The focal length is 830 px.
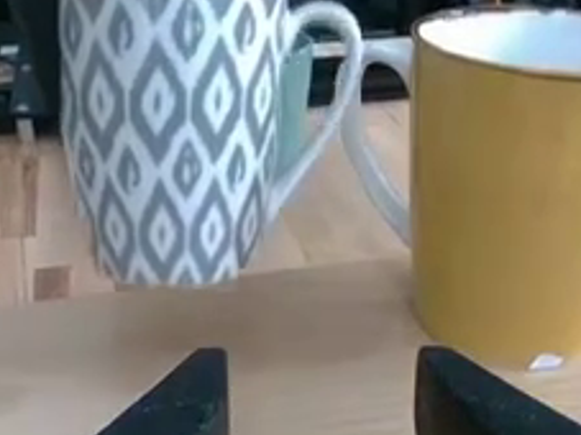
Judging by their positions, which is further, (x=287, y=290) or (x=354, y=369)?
(x=287, y=290)

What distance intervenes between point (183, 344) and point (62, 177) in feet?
0.943

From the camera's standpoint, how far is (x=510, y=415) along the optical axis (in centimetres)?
8.4

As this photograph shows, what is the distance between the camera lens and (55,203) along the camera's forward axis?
0.544 m

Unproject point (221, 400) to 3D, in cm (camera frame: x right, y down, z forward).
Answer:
(-0.7, 2.0, 8.8)

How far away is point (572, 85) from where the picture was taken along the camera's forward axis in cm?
25.4

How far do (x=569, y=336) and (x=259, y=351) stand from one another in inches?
4.63

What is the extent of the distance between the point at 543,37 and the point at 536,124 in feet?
0.235

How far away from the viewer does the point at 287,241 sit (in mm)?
503

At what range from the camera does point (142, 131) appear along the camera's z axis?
0.821ft

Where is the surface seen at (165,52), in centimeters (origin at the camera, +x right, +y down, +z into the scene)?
(-3.7, -4.8, 24.1)

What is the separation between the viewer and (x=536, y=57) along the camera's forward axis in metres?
0.317

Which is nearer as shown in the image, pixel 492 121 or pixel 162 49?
pixel 162 49

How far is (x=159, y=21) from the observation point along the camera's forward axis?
23.8 centimetres

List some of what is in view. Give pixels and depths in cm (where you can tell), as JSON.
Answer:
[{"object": "yellow mug", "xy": [543, 175], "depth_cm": 27.1}, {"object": "grey-and-white patterned mug", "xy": [175, 124]}]

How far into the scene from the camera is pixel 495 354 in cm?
31.8

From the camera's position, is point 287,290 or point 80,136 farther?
point 287,290

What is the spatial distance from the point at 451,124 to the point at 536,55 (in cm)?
6.1
